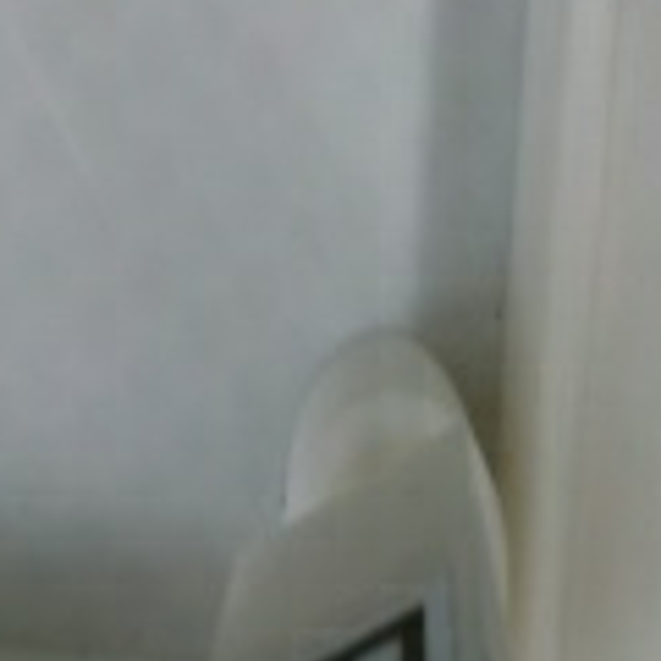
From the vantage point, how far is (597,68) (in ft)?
0.385

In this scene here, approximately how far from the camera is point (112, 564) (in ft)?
0.492

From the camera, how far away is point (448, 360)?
148mm

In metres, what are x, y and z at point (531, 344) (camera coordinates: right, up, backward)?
(0.030, -0.001, -0.129)

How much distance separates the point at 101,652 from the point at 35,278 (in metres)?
0.037

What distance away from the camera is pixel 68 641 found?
151 millimetres

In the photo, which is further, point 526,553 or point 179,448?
point 179,448

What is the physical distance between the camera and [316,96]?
0.469 ft

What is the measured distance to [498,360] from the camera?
14.8cm

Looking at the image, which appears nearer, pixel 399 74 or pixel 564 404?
pixel 564 404

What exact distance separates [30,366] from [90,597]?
2.4 centimetres

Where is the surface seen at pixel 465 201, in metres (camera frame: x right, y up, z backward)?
(0.023, 0.012, -0.145)

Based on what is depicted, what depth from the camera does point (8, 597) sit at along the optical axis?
15.0 cm

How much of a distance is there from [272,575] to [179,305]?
4.6cm

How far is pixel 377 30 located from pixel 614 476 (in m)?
0.055

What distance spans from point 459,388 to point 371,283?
0.018 metres

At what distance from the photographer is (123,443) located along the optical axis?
148 millimetres

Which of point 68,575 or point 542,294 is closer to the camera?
point 542,294

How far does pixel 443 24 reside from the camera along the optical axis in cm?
14.2

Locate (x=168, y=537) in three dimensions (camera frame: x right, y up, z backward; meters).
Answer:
(-0.028, -0.020, -0.150)
